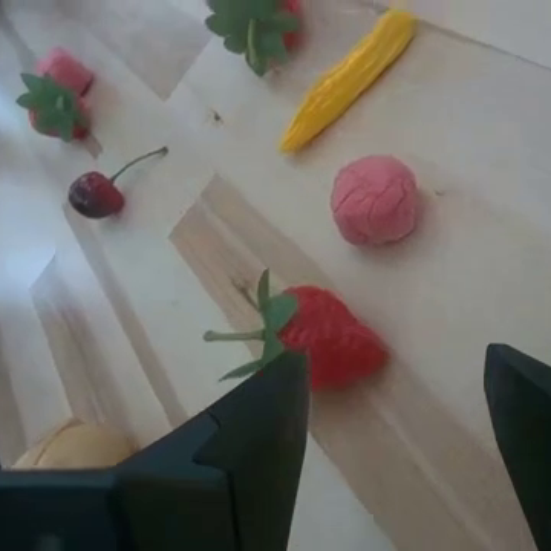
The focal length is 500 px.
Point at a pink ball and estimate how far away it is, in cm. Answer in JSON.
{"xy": [374, 192], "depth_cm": 14.6}
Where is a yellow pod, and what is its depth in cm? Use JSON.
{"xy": [343, 83], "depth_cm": 18.5}
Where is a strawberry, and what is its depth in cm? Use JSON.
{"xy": [312, 328], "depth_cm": 13.6}
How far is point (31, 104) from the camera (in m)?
0.28
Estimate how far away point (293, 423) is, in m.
0.09
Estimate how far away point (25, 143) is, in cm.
35.0
